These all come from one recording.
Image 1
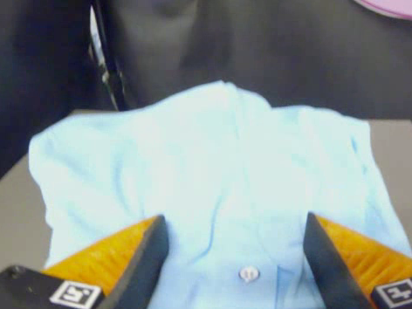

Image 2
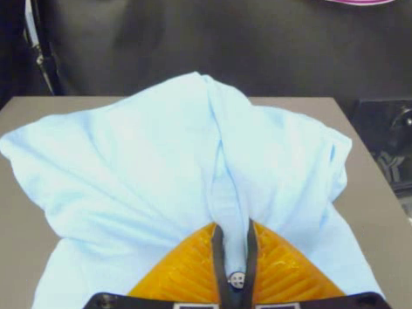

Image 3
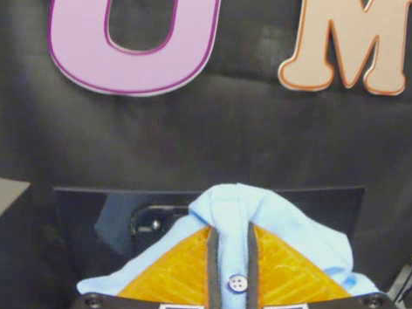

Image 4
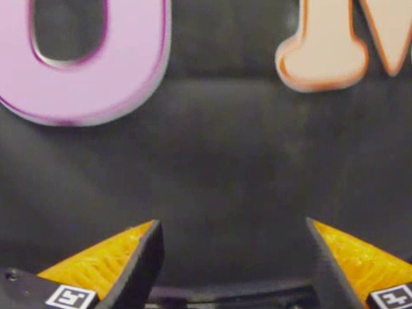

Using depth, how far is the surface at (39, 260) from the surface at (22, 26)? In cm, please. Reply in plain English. Looks like 44.3 cm.
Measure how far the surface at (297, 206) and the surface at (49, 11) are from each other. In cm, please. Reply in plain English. Looks like 41.8 cm.
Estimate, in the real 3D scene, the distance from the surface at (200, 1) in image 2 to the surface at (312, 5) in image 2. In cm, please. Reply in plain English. roughly 17.7 cm
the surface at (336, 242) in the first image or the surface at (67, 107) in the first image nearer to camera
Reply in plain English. Going with the surface at (336, 242) in the first image.
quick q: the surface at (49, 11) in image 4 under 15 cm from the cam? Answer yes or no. No.
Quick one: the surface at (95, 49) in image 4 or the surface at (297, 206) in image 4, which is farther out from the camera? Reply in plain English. The surface at (297, 206) in image 4, by depth.
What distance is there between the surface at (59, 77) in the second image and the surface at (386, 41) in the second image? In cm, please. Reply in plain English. ~57.2 cm
